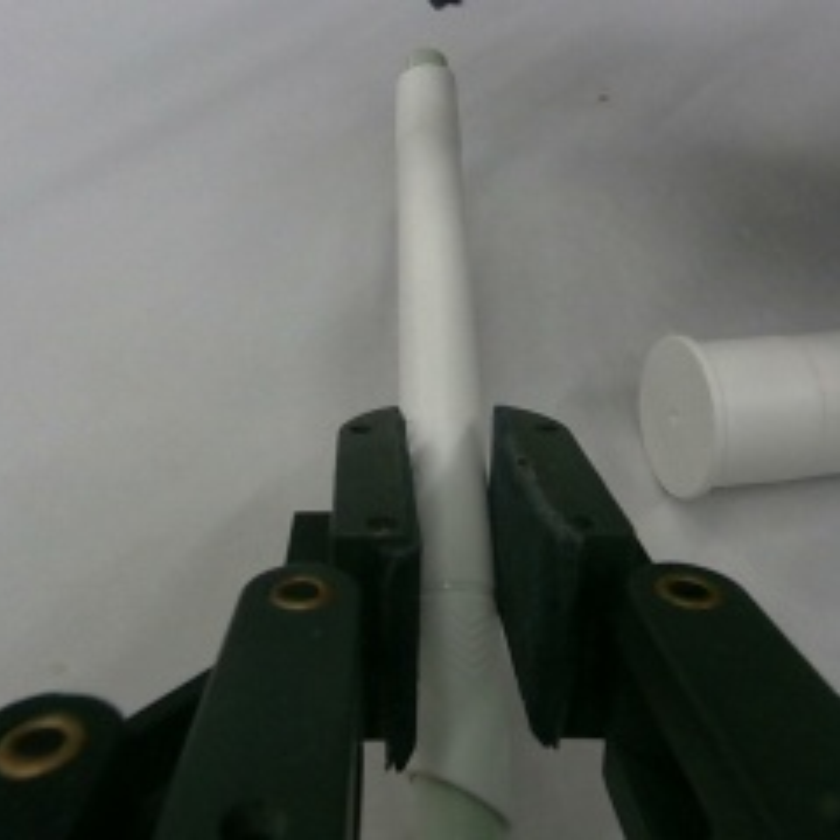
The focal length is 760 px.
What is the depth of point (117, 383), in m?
0.152
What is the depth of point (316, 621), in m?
0.066
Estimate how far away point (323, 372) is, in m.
0.152
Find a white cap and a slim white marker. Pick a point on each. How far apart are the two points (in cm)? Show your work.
White cap: at (754, 407), depth: about 11.6 cm
Slim white marker: at (435, 264), depth: about 12.0 cm
Difference across the image: about 5.3 cm
Depth difference = 12.0 - 11.6 = 0.4 cm
Distance = sqrt(difference across the image^2 + depth difference^2) = sqrt(5.3^2 + 0.4^2) = 5.3 cm
